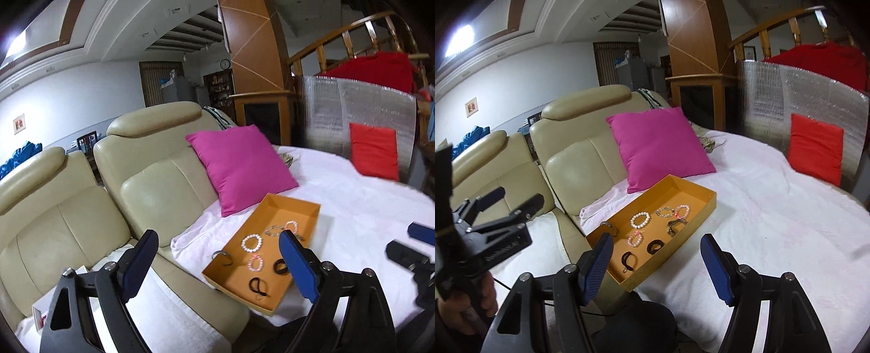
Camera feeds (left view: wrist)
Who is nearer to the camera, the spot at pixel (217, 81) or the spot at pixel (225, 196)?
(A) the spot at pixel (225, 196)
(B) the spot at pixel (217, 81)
(A)

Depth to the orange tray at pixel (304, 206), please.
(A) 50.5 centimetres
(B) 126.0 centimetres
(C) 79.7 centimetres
(A)

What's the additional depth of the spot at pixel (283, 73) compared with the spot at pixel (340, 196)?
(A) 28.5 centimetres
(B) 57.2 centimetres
(A)

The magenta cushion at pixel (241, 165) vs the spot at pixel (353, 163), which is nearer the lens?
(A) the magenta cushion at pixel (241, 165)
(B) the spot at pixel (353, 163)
(A)

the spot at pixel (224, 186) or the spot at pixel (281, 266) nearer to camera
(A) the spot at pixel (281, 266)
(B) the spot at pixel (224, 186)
(A)

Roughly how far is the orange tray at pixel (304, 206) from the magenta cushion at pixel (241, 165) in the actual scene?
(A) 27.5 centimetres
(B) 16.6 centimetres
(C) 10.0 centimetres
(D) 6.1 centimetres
(A)

